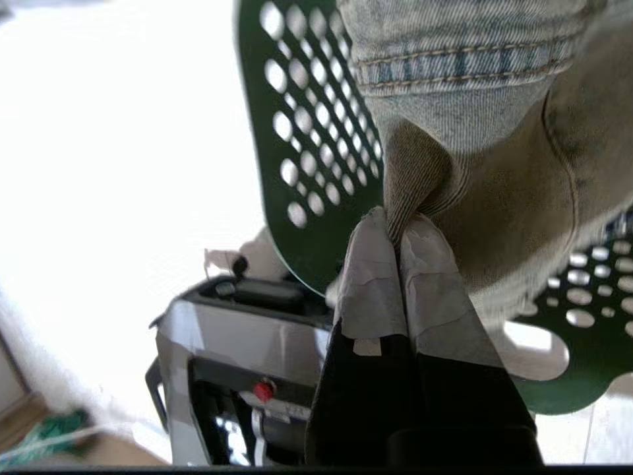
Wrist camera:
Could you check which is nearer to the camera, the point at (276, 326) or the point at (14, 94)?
Looks like the point at (276, 326).
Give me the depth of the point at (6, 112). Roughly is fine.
Approximately 101 cm.
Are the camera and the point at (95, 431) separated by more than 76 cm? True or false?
True
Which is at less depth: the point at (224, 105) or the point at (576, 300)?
The point at (576, 300) is closest.
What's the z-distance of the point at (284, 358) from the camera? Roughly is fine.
It's roughly 51 cm from the lens.
